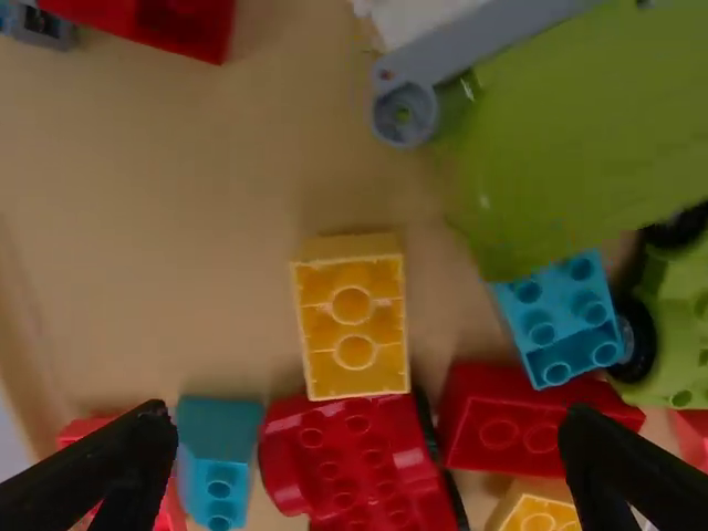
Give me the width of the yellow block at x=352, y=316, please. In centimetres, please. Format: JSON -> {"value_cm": 3.2}
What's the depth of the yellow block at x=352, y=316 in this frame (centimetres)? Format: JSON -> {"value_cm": 13.1}
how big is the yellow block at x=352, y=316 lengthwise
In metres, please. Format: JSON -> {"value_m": 0.051}
